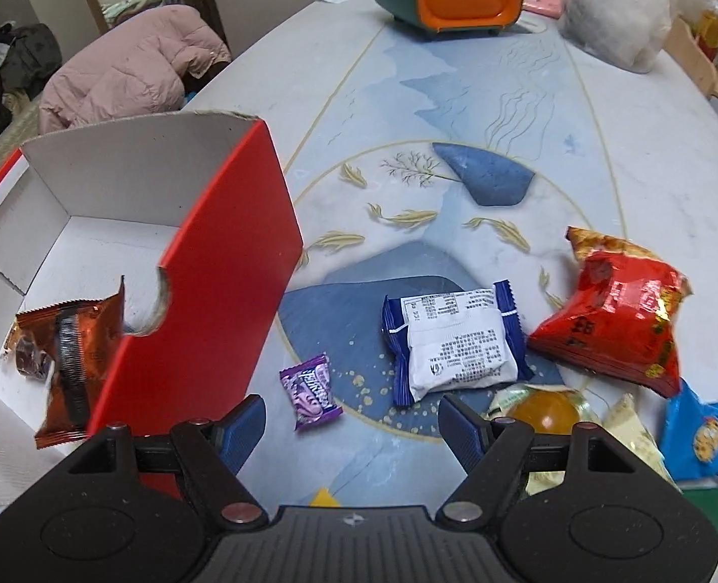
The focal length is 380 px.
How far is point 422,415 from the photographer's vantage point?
195 millimetres

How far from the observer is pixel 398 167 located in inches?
11.53

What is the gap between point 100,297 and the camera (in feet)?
0.82

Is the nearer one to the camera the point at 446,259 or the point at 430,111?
the point at 446,259

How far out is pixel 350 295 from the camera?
0.772 ft

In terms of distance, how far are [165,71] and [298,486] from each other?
89.7 centimetres

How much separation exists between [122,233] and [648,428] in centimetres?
42.7

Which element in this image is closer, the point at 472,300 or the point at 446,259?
the point at 472,300

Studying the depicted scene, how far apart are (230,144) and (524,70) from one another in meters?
0.39

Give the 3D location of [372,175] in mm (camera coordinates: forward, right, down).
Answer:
(289, 11, -91)

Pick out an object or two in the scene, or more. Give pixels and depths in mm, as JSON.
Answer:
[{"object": "blue-and-white wrapped snack", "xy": [455, 341], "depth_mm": 198}, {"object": "copper-brown wrapped snack", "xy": [74, 364], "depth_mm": 153}, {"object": "small purple candy", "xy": [310, 385], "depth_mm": 198}, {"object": "small dark sweet", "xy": [28, 361], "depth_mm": 197}, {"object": "tabletop", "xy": [533, 142], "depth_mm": 305}, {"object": "orange jelly cup", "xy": [548, 412], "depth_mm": 162}]

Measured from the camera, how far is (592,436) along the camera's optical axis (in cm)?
7.6

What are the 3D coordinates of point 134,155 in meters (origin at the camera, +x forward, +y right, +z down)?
(0.214, -0.153, -0.096)

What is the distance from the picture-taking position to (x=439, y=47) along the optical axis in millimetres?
415

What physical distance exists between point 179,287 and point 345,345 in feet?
0.36

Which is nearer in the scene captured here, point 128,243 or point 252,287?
point 252,287

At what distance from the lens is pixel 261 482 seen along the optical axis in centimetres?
18.1

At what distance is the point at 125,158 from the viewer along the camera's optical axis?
21.7 cm
